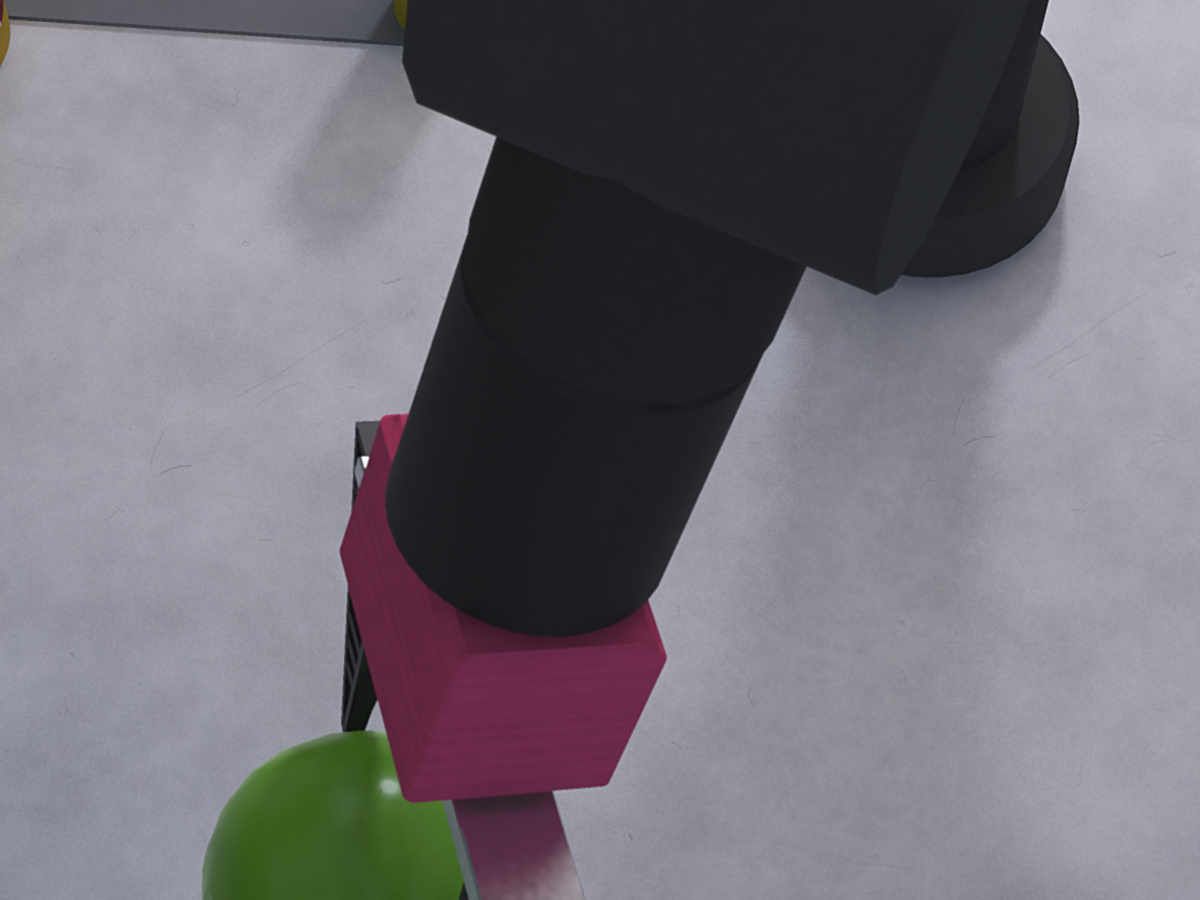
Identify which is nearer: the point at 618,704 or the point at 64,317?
the point at 618,704

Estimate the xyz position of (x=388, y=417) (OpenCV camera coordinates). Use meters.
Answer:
(-0.041, -0.006, 0.586)

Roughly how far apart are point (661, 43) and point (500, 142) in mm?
64

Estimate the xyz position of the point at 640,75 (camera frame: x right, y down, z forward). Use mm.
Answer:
(6, -55, 443)

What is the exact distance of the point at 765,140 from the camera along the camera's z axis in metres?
0.441

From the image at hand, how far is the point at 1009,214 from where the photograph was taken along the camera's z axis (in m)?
0.965

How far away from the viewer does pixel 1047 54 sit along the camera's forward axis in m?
0.991

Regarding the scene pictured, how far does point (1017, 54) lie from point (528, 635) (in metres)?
0.419

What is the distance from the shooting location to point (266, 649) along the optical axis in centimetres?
92.7

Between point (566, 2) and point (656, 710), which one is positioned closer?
point (566, 2)

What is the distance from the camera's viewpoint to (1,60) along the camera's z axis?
102.1 centimetres

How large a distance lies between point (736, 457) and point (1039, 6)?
0.172 metres

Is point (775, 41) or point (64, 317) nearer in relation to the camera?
point (775, 41)

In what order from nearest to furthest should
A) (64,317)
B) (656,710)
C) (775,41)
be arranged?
(775,41), (656,710), (64,317)

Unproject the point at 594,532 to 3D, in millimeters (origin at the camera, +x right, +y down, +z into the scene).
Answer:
(-1, 15, 532)

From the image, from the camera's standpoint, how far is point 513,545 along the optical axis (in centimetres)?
53.6

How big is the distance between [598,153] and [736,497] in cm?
49.8

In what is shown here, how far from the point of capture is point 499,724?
1.862ft

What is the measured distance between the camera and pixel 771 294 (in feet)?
1.627

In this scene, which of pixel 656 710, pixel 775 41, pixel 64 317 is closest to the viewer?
pixel 775 41

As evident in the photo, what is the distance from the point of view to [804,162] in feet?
1.446

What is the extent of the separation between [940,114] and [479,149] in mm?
573

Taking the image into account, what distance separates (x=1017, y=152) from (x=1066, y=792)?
0.691 ft
